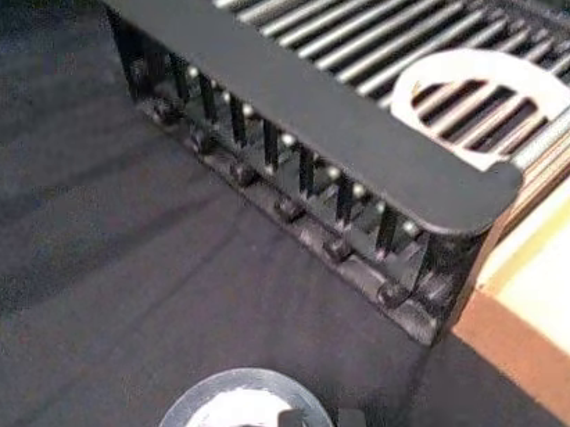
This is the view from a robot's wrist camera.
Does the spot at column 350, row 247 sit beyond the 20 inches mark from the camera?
No.
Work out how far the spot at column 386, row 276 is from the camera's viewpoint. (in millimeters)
I'd estimate 230 millimeters.
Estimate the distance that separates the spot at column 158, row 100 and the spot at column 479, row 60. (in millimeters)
Close to 179 millimeters.
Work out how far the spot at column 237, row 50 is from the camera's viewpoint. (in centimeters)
Looks like 20.7 centimeters.
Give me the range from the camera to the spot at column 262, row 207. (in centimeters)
Roughly 26.8 centimeters from the viewpoint.
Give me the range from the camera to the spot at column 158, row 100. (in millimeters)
The spot at column 158, row 100 sits about 314 millimeters away.
